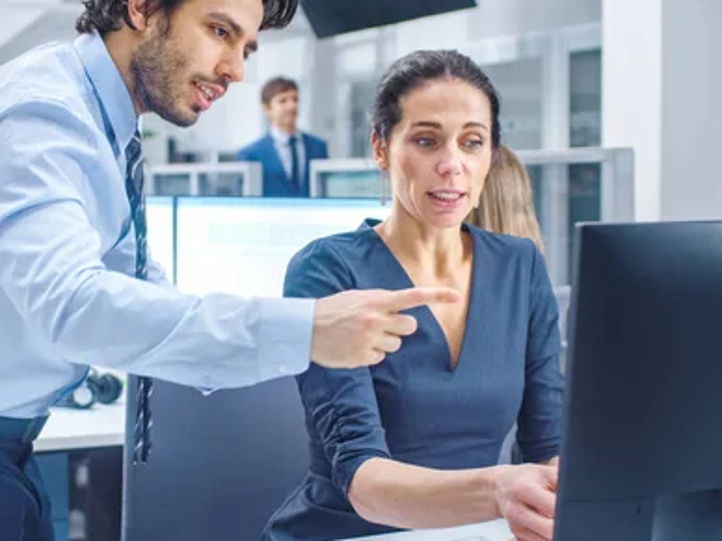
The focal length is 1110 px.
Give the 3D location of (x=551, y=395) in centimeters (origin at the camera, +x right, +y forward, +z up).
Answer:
(26, 155, -17)

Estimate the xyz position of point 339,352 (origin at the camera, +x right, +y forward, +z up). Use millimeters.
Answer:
(-19, 971, -71)

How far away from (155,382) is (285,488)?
0.27 meters

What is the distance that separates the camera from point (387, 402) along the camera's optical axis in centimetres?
145

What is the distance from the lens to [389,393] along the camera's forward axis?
1.45 m

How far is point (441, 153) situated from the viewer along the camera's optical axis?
1.57 meters

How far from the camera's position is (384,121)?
5.43ft

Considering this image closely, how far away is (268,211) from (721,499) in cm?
151

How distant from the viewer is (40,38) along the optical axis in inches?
327

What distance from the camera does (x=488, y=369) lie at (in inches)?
58.3

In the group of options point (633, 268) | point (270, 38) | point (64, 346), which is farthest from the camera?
point (270, 38)

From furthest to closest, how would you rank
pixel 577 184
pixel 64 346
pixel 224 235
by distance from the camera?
pixel 577 184 > pixel 224 235 > pixel 64 346

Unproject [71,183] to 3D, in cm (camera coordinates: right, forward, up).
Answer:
(-31, 117, 9)

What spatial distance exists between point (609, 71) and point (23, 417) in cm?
328

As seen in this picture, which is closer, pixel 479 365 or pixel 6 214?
pixel 6 214

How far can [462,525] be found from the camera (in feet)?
4.30

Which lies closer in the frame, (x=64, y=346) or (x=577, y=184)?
(x=64, y=346)

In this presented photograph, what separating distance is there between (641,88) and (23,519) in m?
3.17

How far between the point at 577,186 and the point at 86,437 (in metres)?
1.98

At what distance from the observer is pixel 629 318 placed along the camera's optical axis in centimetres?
87

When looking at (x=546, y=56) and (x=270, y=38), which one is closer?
(x=546, y=56)

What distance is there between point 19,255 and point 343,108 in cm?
919

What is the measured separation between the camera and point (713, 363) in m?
0.91
